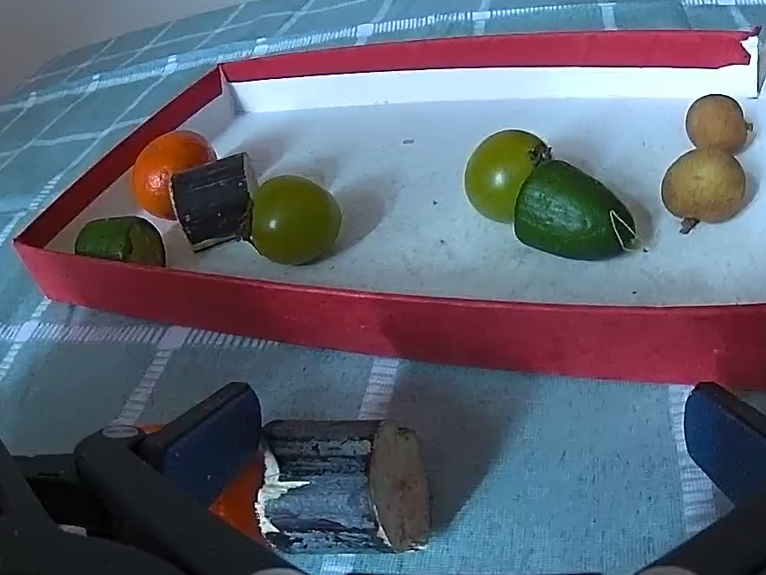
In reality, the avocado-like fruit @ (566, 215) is 2.8 centimeters wide.
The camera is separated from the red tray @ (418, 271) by 23.7 centimeters.
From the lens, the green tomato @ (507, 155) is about 23.4 centimeters away.
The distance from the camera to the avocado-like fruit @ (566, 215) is 21.4 centimeters.
